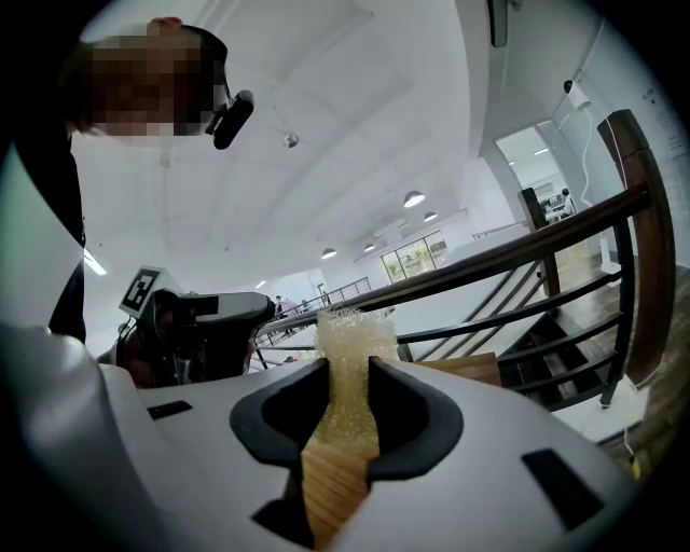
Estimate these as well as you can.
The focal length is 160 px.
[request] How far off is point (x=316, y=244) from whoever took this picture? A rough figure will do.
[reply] About 584 cm.
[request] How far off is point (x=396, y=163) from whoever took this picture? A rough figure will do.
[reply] About 356 cm.
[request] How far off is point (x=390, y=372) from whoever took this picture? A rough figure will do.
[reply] About 8 cm.
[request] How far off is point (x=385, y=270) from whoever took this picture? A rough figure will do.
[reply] About 728 cm.
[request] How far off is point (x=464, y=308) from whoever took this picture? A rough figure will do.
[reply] About 177 cm.
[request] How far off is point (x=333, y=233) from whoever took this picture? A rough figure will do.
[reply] About 595 cm.
